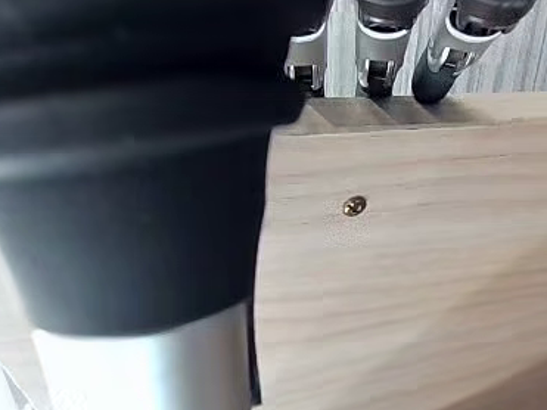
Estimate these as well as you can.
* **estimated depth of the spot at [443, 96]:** 15.0 cm
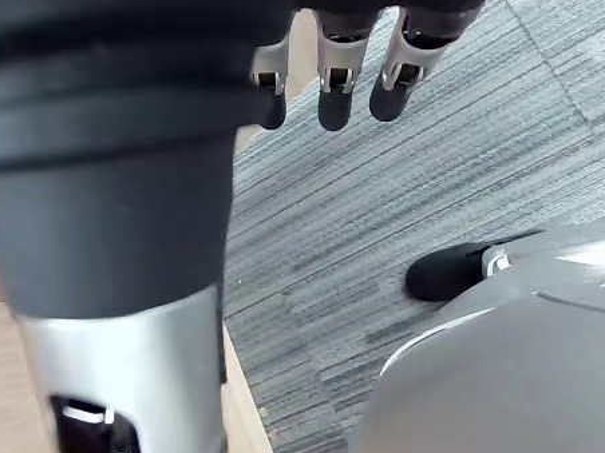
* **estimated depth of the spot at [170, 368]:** 5.9 cm
